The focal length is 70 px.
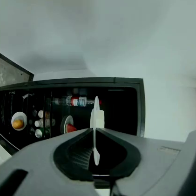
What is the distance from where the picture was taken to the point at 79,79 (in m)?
0.225

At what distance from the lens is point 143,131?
0.207 m

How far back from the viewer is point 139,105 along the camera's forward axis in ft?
0.715

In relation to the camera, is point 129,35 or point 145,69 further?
point 145,69

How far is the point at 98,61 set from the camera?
0.528 meters

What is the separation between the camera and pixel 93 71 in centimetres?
62.2

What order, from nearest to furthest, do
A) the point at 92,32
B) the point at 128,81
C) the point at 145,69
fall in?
1. the point at 128,81
2. the point at 92,32
3. the point at 145,69

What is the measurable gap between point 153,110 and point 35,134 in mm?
987

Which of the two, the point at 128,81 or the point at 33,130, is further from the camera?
the point at 33,130

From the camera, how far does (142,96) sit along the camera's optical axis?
8.68 inches

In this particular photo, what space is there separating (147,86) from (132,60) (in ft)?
1.032

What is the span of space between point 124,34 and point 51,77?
2.375ft

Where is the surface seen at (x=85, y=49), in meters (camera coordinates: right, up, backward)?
(-0.077, 0.318, -0.398)

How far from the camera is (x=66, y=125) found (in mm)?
373

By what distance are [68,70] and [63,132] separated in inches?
22.12

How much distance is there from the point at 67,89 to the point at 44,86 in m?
0.098

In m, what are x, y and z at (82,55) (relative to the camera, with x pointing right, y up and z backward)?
(-0.107, 0.310, -0.454)

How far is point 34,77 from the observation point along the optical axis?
619 millimetres

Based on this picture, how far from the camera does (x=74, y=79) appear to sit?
22.4cm

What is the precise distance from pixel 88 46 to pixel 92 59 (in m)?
0.131

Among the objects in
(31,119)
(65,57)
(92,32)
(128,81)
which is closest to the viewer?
(128,81)

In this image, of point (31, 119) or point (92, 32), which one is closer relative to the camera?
point (92, 32)

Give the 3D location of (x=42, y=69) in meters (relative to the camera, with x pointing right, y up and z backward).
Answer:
(-0.568, 0.297, -0.558)
